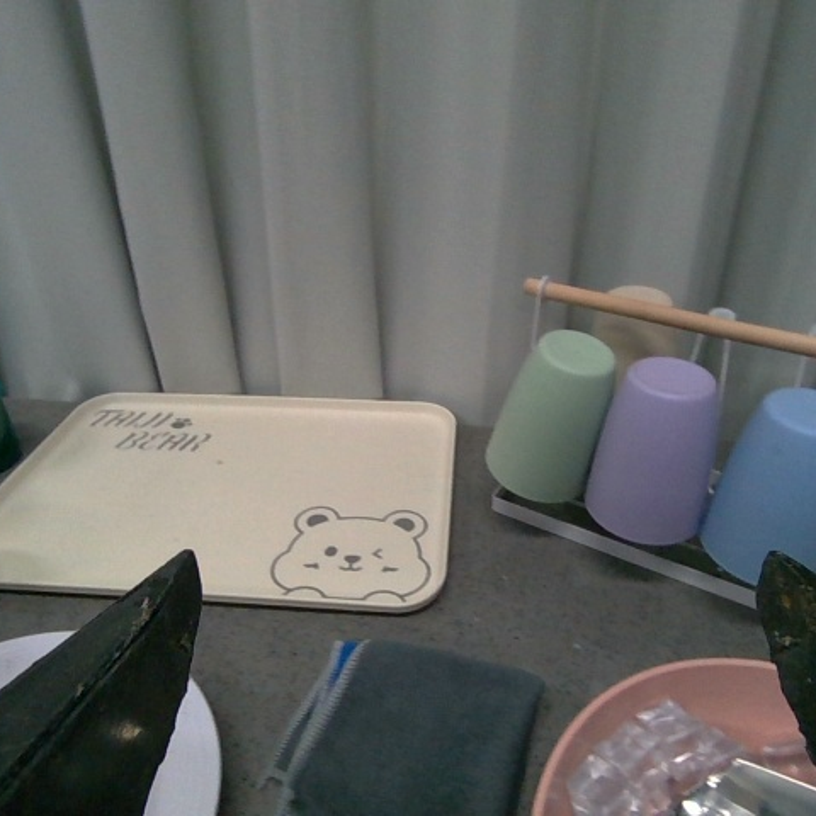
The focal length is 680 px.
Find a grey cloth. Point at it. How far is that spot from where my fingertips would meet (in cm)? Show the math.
Where the fingertips would meet: pixel (463, 568), depth ~ 10.0 cm
Grey cloth: pixel (407, 730), depth ~ 36.8 cm
Forward = object depth - fingertip depth = 36.8 - 10.0 = 26.8 cm
Right of the fingertips ~ -1.0 cm
Down from the fingertips ~ 14.9 cm
Straight-line distance = sqrt(forward**2 + right**2 + down**2) = sqrt(26.8**2 + (-1.0)**2 + 14.9**2) = 30.7 cm
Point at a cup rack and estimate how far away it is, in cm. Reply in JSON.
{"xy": [684, 561], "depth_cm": 48.1}
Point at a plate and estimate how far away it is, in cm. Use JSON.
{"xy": [189, 777], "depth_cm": 34.6}
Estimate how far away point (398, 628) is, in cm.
45.2
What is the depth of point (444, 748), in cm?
35.7
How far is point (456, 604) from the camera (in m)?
0.471
